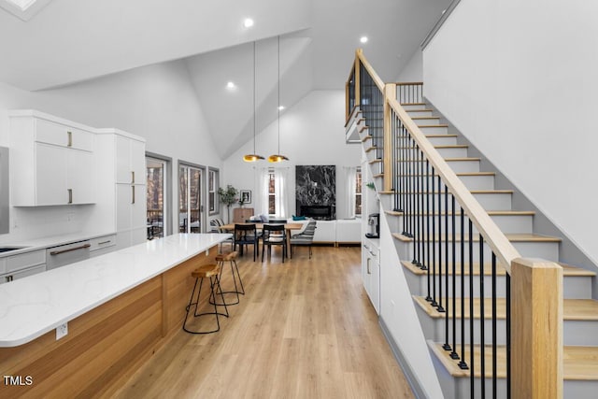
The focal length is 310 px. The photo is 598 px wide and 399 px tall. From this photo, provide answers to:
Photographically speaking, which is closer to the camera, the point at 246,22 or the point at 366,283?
the point at 366,283

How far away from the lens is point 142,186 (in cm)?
497

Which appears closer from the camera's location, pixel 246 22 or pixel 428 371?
pixel 428 371

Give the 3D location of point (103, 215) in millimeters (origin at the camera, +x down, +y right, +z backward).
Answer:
(222, -2734, -4289)

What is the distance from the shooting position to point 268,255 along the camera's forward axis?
23.0 feet

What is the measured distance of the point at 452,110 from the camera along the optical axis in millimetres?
3791

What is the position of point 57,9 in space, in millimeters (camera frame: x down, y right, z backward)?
(-1861, -2370, -3014)

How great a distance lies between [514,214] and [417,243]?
0.97m

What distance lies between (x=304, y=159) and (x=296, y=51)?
3593mm

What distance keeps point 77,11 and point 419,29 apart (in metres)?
7.19

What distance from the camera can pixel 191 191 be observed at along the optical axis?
7.98 metres

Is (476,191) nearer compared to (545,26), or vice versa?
(545,26)

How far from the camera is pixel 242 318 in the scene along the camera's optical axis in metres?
3.53

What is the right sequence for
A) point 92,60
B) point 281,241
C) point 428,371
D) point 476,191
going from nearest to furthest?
point 428,371 → point 476,191 → point 92,60 → point 281,241

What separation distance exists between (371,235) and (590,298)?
6.75 ft

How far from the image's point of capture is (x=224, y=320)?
3482 millimetres

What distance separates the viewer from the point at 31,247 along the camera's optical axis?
9.98ft

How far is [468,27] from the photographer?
3.37m

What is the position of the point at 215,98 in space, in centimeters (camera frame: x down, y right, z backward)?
(-256, -212, -778)

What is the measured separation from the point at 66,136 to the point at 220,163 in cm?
642

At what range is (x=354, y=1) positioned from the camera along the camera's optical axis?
650cm

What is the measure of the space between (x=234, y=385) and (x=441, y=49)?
14.7 ft

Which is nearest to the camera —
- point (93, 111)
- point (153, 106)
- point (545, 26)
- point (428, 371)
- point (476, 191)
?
point (428, 371)
